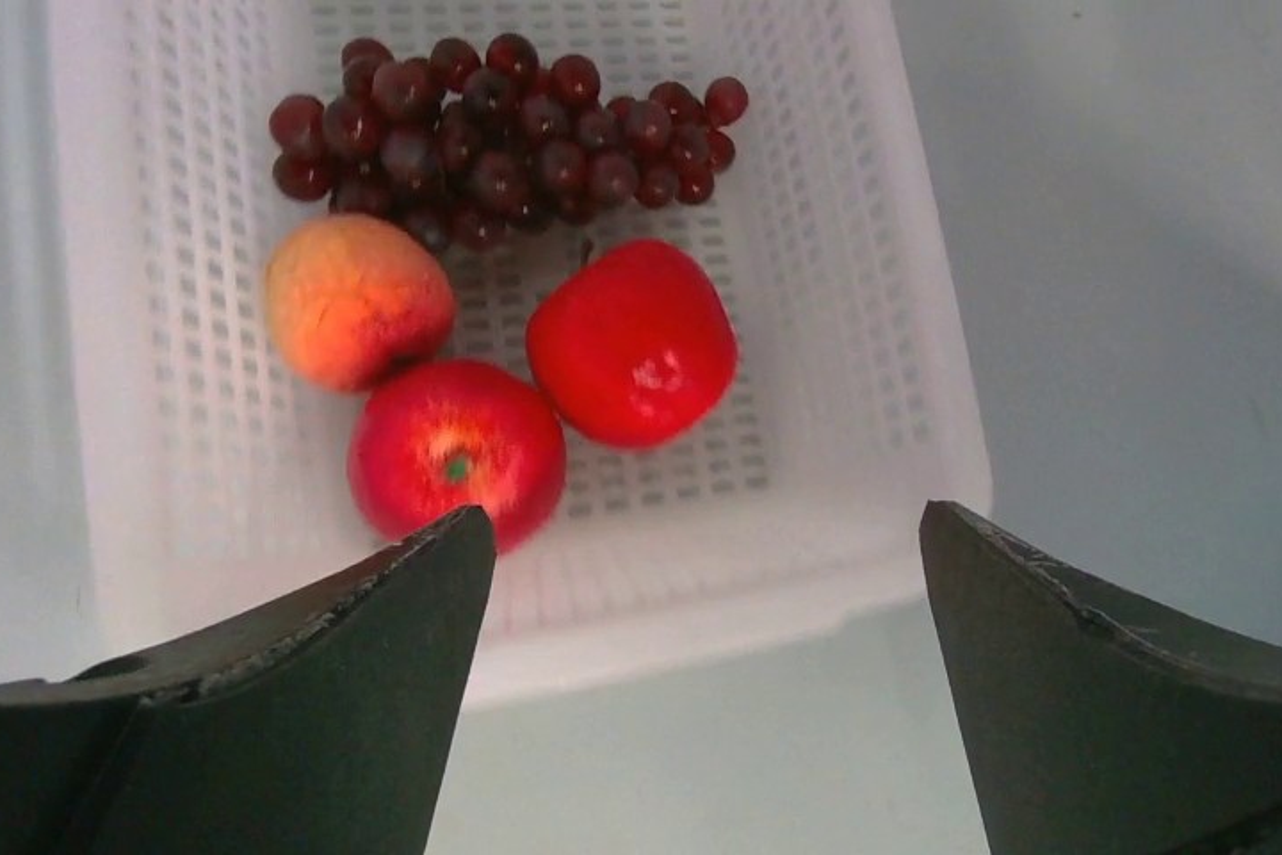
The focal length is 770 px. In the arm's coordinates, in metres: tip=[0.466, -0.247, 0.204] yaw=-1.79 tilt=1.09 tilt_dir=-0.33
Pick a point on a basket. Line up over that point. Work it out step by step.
Basket: at (730, 538)
Where the gripper would land: (628, 557)
Offset right in the picture ~ 0.041 m
Offset up in the picture ~ 0.007 m
Picture right, in the arm's axes = (cos(yaw), sin(yaw)) = (cos(-1.79), sin(-1.79)) = (-0.217, -0.976)
Picture up, in the arm's axes = (-sin(yaw), cos(yaw)) = (0.976, -0.217)
Move = offset right * picture right + offset up * picture up = 0.041 * (-0.217, -0.976) + 0.007 * (0.976, -0.217) = (-0.002, -0.042) m
Target = tip + move = (0.466, -0.247) + (-0.002, -0.042) = (0.464, -0.289) m
Length of the move = sqrt((-0.002)**2 + (-0.042)**2) = 0.042 m
Already lined up (within 0.02 m)? 0.042 >= 0.02, so no
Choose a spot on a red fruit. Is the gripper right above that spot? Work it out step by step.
Red fruit: at (631, 342)
Where the gripper would land: (628, 557)
Offset right in the picture ~ -0.005 m
Offset up in the picture ~ 0.073 m
Picture right, in the arm's axes = (cos(yaw), sin(yaw)) = (cos(-1.79), sin(-1.79)) = (-0.217, -0.976)
Picture up, in the arm's axes = (-sin(yaw), cos(yaw)) = (0.976, -0.217)
Move = offset right * picture right + offset up * picture up = -0.005 * (-0.217, -0.976) + 0.073 * (0.976, -0.217) = (0.072, -0.011) m
Target = tip + move = (0.466, -0.247) + (0.072, -0.011) = (0.538, -0.258) m
Length of the move = sqrt(0.072**2 + (-0.011)**2) = 0.073 m
Lined up (within 0.02 m)? 0.073 >= 0.02, so no
